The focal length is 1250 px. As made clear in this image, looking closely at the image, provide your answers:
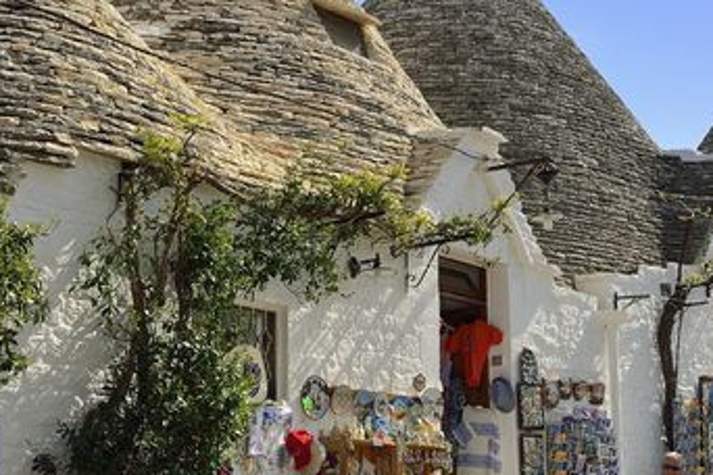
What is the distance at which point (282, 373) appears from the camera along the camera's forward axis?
9.78 metres

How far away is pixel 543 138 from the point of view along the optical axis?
1583 cm

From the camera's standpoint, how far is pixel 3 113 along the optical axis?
8.19 meters

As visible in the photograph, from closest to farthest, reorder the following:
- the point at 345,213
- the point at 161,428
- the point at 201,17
1. the point at 161,428
2. the point at 345,213
3. the point at 201,17

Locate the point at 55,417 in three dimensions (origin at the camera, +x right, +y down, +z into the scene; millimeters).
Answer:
(-1914, 1149, 8061)

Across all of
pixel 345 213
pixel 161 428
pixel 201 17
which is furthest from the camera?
pixel 201 17

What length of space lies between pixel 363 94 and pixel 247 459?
4.61 meters

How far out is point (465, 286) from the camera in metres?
12.9

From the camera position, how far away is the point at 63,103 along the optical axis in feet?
28.0

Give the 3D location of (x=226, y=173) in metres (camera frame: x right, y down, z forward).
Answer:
(-0.96, -0.47, 9.34)

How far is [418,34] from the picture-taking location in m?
17.0

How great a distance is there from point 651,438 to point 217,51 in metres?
6.80

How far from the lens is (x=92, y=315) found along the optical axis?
8.38 meters

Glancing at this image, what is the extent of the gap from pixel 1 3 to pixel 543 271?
21.4 feet

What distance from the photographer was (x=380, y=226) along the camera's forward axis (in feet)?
35.2

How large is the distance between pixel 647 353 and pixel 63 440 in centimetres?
854

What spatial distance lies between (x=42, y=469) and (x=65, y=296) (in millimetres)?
1115

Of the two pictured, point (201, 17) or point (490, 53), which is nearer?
point (201, 17)

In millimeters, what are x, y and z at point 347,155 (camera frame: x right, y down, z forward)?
(-82, -764, 11610)

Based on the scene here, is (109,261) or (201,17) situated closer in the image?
(109,261)

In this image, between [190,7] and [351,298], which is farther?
[190,7]

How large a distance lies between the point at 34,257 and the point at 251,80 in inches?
169

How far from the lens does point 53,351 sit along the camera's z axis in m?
8.11
